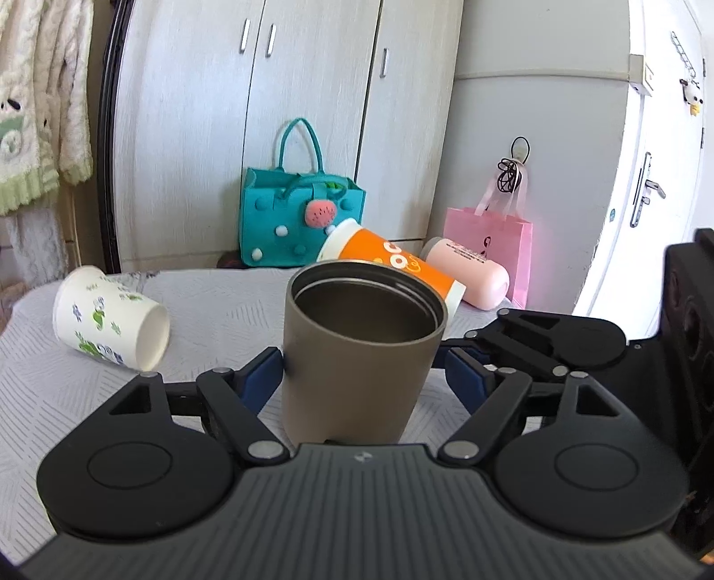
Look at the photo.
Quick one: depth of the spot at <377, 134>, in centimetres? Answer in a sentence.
I'd say 99.2 cm.
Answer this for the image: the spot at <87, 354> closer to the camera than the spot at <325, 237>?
Yes.
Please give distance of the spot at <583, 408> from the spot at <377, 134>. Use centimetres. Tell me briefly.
Best guess: 103.6 cm.
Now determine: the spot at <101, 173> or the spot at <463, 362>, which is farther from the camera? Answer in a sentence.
My answer is the spot at <101, 173>.
